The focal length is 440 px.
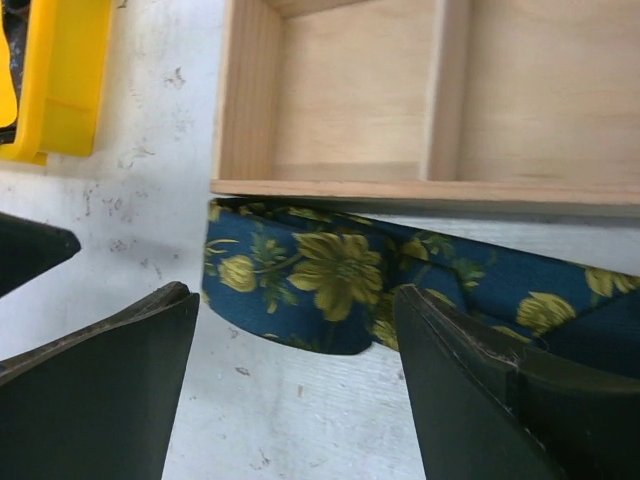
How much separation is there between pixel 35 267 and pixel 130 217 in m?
0.10

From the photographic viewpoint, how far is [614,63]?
0.596 feet

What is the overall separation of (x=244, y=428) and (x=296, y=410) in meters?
0.04

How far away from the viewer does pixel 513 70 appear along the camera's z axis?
0.20 meters

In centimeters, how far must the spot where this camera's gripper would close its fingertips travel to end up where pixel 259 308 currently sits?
4.5

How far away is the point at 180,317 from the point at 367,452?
14.7 cm

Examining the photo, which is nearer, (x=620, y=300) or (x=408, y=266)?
(x=620, y=300)

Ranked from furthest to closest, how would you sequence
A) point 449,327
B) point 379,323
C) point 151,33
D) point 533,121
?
point 151,33
point 379,323
point 533,121
point 449,327

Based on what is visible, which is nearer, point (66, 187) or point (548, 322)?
point (548, 322)

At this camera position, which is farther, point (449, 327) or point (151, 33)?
point (151, 33)

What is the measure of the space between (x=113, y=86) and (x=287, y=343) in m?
0.28

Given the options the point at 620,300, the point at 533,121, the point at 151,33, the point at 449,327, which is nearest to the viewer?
the point at 449,327

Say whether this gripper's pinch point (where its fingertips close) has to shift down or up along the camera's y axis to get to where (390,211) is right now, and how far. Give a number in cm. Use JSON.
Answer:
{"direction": "up", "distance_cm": 3.3}

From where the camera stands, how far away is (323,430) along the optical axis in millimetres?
241

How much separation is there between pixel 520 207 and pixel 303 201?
10.3 cm

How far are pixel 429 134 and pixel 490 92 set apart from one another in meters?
0.06

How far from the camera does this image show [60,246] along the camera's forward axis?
0.23 m

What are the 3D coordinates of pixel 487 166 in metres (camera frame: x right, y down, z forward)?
(0.077, -0.034, 0.204)

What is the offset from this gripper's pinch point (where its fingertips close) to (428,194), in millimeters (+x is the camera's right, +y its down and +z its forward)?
(51, -35, 20)

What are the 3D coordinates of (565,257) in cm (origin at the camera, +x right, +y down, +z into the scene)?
(10.5, 0.8, 19.0)

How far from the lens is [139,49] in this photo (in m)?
0.33

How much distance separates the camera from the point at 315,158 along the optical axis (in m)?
0.25

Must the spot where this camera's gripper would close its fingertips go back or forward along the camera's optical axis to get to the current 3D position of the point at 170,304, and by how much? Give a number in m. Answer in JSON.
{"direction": "back", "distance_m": 0.028}

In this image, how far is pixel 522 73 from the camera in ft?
0.65

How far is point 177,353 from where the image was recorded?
0.13 meters

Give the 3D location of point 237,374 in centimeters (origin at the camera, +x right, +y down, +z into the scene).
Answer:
(-5.2, 8.4, 27.0)

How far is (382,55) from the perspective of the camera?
0.754ft
